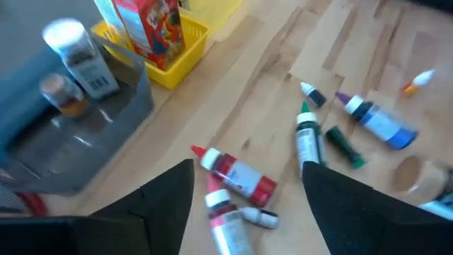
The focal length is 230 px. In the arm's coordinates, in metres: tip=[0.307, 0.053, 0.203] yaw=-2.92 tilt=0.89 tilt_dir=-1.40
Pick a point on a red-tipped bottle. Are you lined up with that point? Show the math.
Red-tipped bottle: pixel (237, 173)
Spot straight below the gripper: (230, 224)
Error right in the picture ≈ 0.009 m
Error up in the picture ≈ 0.057 m
Picture right, in the arm's axes = (cos(yaw), sin(yaw)) = (cos(-2.92), sin(-2.92)) = (-0.976, -0.220)
Picture up, in the arm's axes = (-sin(yaw), cos(yaw)) = (0.220, -0.976)
Move = error right × picture right + error up × picture up = 0.009 × (-0.976, -0.220) + 0.057 × (0.220, -0.976) = (0.004, -0.058) m
Target = tip + move = (0.307, 0.053) + (0.004, -0.058) = (0.311, -0.005) m
Length of the move = √(0.004² + (-0.058)²) = 0.058 m
Lined up (within 0.02 m)? 0.058 ≥ 0.02, so no
